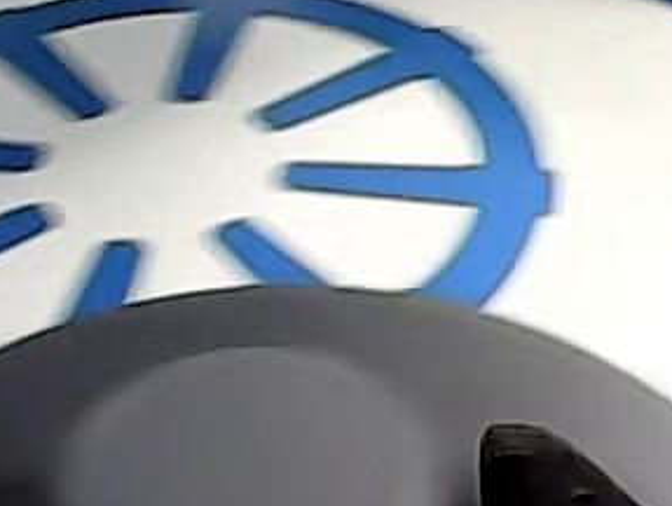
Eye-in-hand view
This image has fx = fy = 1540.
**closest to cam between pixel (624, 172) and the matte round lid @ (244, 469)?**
The matte round lid @ (244, 469).

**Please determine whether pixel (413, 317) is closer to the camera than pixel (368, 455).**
No.

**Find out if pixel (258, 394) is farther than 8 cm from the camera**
Yes.

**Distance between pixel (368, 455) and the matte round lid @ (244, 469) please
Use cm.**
0.9 cm.

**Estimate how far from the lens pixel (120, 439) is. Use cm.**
11.1 cm.

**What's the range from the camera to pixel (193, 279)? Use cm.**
16.7 cm.

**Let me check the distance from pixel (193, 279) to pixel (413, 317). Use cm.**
2.7 cm.

